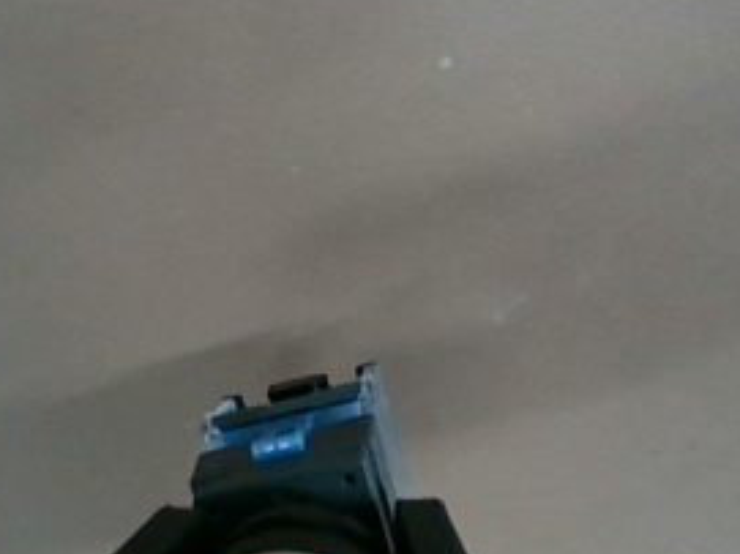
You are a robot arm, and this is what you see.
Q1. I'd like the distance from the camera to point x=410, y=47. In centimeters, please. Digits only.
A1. 20

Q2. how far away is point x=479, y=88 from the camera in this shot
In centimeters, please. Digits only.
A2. 20

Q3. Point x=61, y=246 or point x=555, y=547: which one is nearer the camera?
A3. point x=61, y=246

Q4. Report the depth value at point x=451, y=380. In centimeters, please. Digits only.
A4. 23

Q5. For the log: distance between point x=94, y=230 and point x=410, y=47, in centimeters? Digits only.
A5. 7

